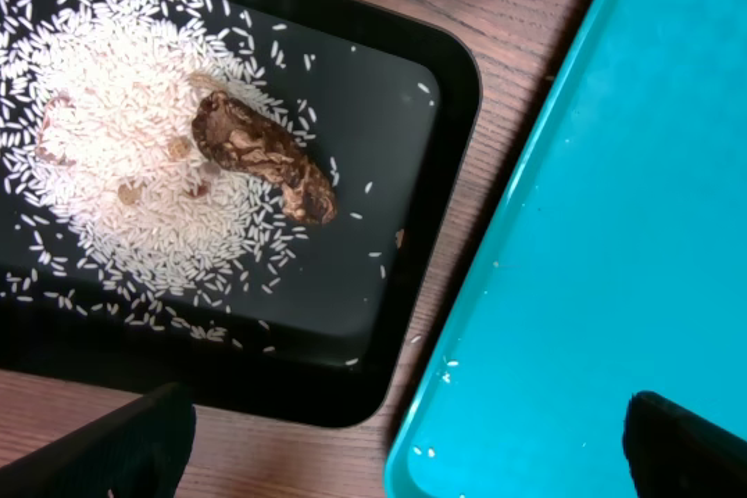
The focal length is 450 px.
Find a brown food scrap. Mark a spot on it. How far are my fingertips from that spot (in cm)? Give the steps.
Where the fingertips would meet: at (406, 409), depth ≈ 9.5 cm
Brown food scrap: at (240, 139), depth ≈ 18.8 cm
Ahead = object depth - fingertip depth = 18.8 - 9.5 = 9.3 cm
Right of the fingertips ≈ -7.0 cm
Down from the fingertips ≈ -8.0 cm
Straight-line distance = √(ahead² + right² + down²) = √(9.3² + (-7.0)² + (-8.0)²) = 14.1 cm
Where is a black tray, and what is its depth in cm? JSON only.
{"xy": [336, 325], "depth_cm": 24.5}
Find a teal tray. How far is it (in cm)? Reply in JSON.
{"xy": [661, 280], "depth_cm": 25.5}
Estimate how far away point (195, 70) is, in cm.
19.8
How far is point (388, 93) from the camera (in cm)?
21.1
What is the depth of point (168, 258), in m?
0.22
